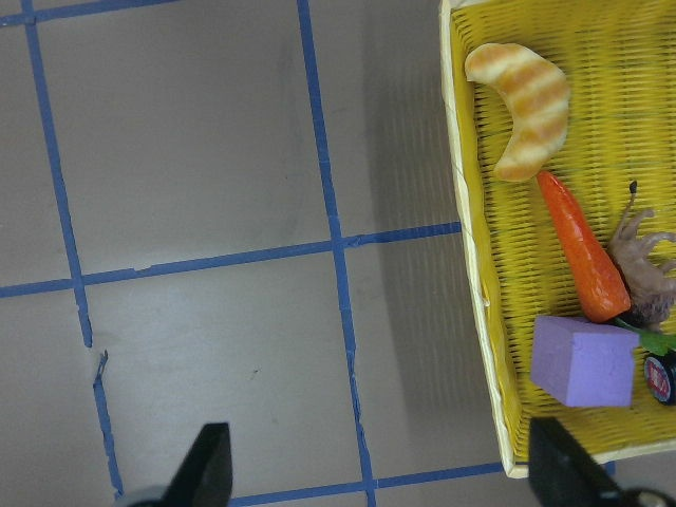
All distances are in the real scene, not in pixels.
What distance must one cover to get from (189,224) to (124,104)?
0.397ft

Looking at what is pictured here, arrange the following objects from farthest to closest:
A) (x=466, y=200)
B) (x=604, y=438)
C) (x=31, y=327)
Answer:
(x=31, y=327) → (x=604, y=438) → (x=466, y=200)

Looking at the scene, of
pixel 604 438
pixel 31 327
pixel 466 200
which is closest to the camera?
pixel 466 200

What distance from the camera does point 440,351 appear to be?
0.461 meters

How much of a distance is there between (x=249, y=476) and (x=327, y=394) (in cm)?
11.3

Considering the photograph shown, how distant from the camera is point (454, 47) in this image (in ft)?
1.246

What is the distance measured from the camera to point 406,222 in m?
0.448

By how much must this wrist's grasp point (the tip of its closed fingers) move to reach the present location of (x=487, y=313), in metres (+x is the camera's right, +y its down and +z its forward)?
(0.106, -0.011, 0.232)

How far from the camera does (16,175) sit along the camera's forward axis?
44.5 cm

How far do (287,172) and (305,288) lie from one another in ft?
0.353

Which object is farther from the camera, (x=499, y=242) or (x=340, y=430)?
(x=340, y=430)

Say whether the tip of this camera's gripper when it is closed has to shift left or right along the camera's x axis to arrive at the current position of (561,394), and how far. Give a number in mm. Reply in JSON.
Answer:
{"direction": "right", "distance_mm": 168}

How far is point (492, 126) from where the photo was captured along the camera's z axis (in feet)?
1.417

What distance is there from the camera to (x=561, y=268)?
0.447m

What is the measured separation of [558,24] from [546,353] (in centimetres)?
27.8

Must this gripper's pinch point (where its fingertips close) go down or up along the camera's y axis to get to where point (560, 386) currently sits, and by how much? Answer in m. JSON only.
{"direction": "down", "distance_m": 0.049}

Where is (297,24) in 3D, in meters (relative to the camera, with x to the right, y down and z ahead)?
(-0.037, -0.202, 0.429)

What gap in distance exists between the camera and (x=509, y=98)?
0.404m

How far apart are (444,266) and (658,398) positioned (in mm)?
223

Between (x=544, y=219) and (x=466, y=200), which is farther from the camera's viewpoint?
(x=544, y=219)

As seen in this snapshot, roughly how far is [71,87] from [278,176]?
0.657 ft

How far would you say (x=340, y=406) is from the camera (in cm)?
46.8

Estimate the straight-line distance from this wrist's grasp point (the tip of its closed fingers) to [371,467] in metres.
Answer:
0.348

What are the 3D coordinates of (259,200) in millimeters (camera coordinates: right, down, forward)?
(-73, -50, 446)

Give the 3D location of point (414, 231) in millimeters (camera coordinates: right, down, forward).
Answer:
(69, -21, 449)

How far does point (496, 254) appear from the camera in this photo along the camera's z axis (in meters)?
0.444

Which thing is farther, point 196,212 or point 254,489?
point 254,489
